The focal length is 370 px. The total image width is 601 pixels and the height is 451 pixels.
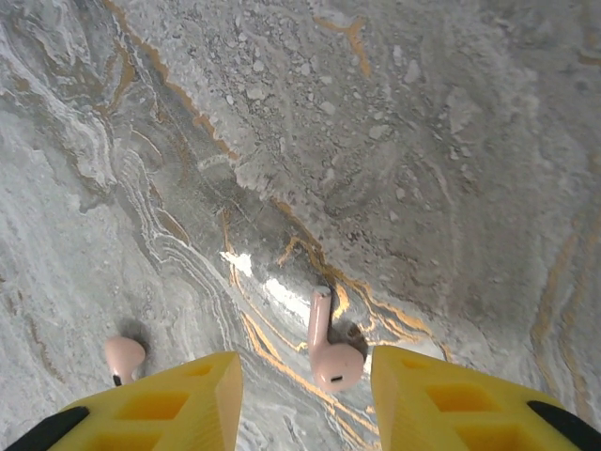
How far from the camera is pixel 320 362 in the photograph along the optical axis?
0.12 metres

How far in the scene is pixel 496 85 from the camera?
3.55 inches

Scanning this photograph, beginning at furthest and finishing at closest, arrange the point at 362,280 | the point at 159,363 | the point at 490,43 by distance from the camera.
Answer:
1. the point at 159,363
2. the point at 362,280
3. the point at 490,43

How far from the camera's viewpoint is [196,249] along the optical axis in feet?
0.43

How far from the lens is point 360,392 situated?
0.401 feet

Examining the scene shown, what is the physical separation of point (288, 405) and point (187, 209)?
0.08m

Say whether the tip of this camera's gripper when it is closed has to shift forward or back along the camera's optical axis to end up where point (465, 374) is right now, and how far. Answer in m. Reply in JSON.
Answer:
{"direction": "back", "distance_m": 0.021}

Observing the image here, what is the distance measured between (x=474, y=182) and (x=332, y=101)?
4.5 centimetres

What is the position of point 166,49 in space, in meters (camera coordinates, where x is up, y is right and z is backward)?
(0.056, -0.043, -0.116)

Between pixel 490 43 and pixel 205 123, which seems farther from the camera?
pixel 205 123

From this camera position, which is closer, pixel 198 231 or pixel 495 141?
pixel 495 141

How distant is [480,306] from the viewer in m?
0.10

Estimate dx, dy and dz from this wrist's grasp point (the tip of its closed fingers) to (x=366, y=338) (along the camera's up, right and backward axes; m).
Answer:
(-0.001, 0.020, -0.024)

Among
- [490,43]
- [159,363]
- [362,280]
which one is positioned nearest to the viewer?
[490,43]

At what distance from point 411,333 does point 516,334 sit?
28 millimetres

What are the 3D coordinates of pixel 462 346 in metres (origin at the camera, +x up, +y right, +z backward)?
(-0.036, 0.047, -0.108)

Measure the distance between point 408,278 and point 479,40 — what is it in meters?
0.07

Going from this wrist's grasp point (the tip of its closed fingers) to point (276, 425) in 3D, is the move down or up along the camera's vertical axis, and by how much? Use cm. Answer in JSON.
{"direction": "down", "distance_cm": 3.9}

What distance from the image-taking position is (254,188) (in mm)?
117

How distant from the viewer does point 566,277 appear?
0.10m

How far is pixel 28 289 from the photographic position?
16.5 cm

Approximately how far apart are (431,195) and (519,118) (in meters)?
0.03

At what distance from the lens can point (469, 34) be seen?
8.9 cm

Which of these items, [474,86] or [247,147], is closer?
[474,86]

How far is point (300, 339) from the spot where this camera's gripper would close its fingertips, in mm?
32

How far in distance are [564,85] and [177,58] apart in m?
0.11

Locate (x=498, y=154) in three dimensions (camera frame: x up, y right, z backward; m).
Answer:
(0.018, 0.050, -0.093)
